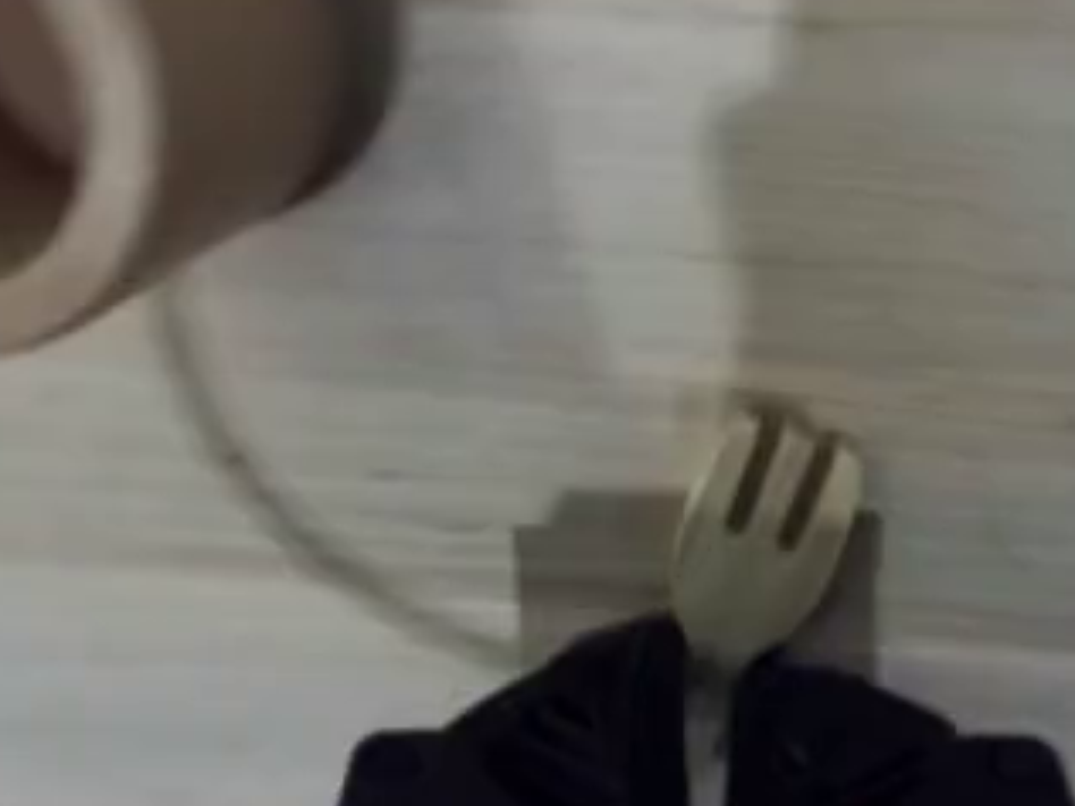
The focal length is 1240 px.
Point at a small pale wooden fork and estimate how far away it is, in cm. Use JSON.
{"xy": [770, 511], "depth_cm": 20.1}
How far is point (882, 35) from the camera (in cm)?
16.2
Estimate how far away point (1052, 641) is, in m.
0.203
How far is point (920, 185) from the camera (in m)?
0.170
